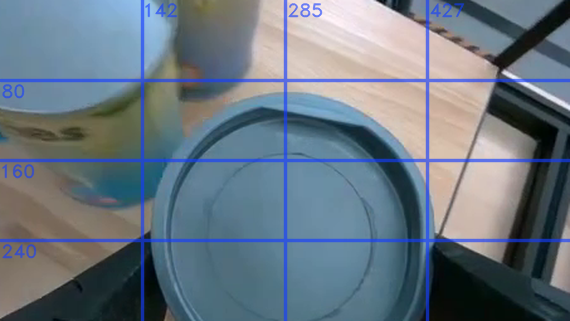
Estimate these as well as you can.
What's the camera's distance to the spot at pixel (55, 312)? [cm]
6.1 cm
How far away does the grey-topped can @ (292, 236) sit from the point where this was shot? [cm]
9.2 cm
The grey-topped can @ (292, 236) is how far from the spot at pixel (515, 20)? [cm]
174.8 cm
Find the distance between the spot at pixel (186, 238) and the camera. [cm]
8.9 cm
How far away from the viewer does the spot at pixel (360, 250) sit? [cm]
9.4 cm
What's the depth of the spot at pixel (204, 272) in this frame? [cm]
8.8 cm
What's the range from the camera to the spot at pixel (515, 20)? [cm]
155.0 cm
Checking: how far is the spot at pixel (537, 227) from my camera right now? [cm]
26.0 cm
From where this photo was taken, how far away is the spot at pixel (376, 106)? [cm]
23.9 cm
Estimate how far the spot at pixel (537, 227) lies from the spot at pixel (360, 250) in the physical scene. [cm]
21.7 cm
